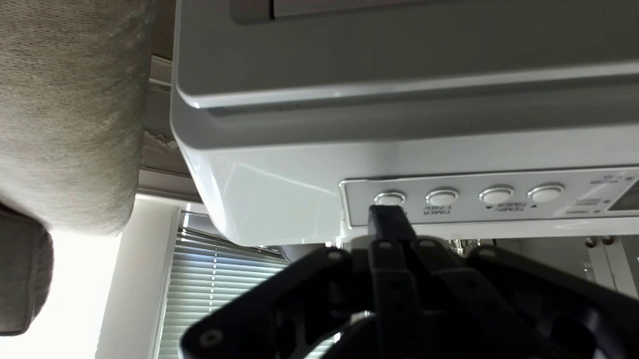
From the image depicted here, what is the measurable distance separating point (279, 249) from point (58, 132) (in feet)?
2.871

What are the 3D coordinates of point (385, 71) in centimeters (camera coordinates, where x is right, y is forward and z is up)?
(2.4, 14.0, 4.3)

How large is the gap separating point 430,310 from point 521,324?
2.6 cm

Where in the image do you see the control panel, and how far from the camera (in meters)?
(468, 199), 0.186 meters

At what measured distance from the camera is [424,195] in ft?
0.608

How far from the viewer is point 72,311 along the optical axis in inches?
37.80

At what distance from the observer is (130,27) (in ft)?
1.027

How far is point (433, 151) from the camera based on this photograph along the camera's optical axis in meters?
0.159

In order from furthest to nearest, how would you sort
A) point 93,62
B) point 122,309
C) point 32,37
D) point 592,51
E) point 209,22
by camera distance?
point 122,309, point 93,62, point 32,37, point 209,22, point 592,51

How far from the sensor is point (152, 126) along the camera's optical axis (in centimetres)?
118.5

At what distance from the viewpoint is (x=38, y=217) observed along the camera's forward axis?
25.40 inches

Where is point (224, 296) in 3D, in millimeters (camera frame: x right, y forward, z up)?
(-304, 1140, -356)

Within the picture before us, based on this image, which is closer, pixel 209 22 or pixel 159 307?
pixel 209 22

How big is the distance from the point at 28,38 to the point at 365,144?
265 mm

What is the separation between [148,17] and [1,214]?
53.5 centimetres

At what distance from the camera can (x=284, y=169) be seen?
6.83 inches

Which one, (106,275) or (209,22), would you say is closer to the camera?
(209,22)

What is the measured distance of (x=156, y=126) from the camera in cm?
119.0
